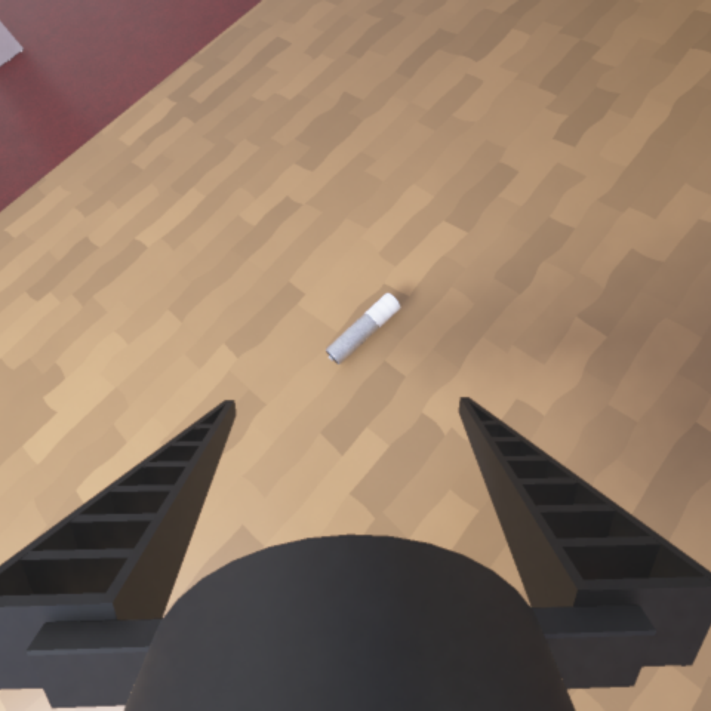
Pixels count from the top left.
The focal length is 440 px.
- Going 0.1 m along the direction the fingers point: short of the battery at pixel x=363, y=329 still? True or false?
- false
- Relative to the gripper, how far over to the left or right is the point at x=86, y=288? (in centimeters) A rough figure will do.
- 16 cm left
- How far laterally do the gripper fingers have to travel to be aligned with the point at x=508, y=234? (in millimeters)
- 89 mm right
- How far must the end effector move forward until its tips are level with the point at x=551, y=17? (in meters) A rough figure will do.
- 0.22 m
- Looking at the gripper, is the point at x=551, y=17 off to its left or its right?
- right
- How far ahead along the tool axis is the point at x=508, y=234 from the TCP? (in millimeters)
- 99 mm
